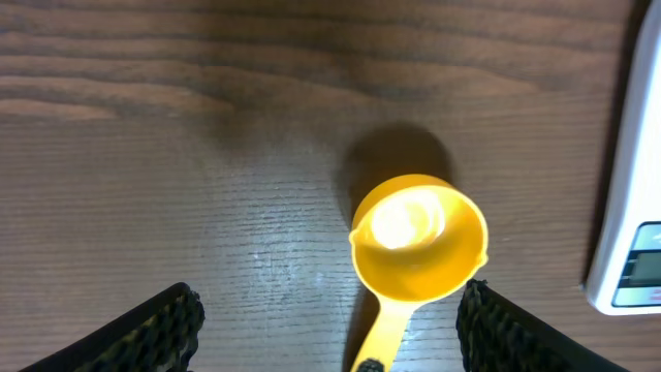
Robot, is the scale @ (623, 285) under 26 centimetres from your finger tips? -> yes
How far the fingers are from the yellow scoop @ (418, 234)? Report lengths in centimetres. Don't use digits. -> ten centimetres
